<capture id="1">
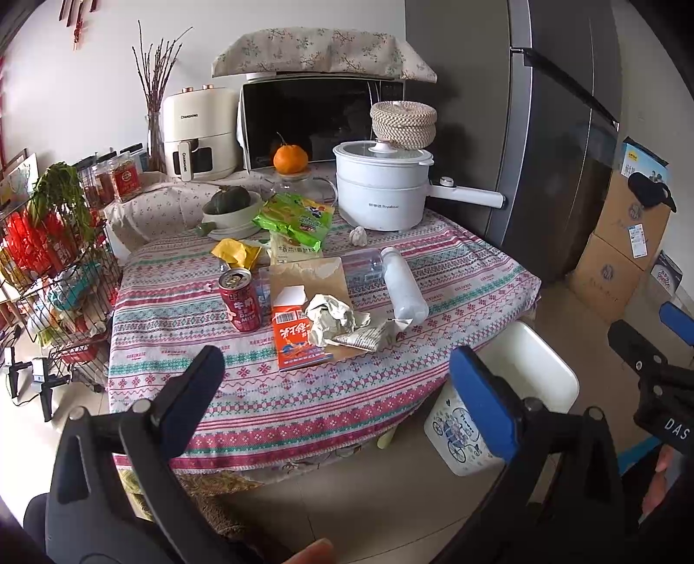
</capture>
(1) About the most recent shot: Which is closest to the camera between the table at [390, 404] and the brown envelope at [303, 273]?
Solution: The table
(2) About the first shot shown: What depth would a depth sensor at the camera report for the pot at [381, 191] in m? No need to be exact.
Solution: 0.53 metres
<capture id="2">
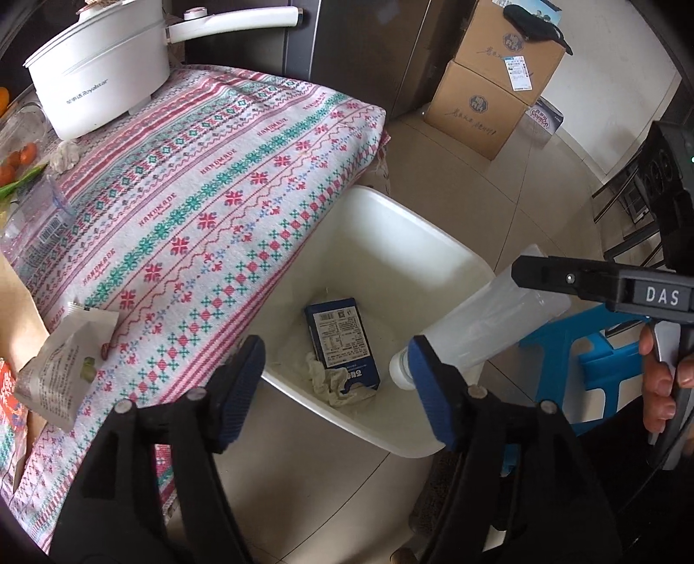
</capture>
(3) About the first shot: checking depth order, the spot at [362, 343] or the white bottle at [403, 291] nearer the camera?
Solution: The spot at [362, 343]
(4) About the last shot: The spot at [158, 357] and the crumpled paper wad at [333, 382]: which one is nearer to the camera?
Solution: The spot at [158, 357]
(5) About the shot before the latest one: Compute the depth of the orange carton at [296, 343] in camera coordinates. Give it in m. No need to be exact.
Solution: 0.36 metres
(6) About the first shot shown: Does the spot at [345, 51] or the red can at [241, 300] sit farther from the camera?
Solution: The spot at [345, 51]
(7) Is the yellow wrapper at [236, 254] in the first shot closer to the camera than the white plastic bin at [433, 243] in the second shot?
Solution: No
